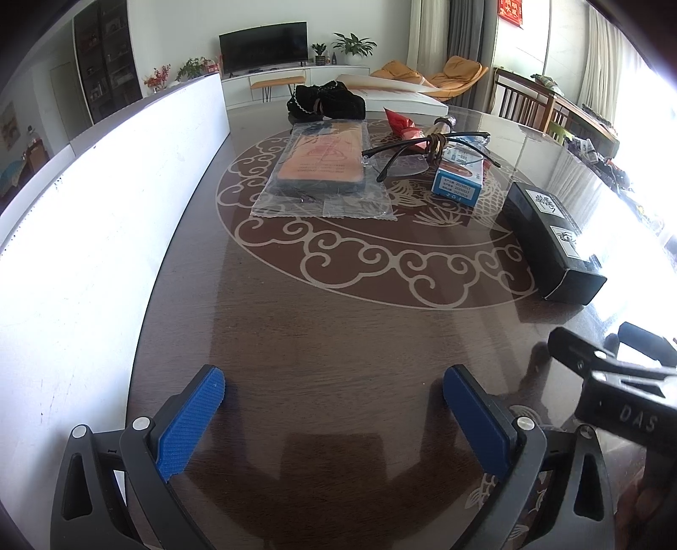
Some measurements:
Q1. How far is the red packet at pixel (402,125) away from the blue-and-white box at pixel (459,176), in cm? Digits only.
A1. 12.9

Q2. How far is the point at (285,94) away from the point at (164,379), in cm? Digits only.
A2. 287.5

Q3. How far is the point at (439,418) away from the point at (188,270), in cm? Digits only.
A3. 16.5

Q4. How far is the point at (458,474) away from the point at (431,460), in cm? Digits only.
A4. 1.6

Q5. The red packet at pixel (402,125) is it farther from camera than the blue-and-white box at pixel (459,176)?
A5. Yes

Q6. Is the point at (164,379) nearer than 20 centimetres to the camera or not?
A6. Yes

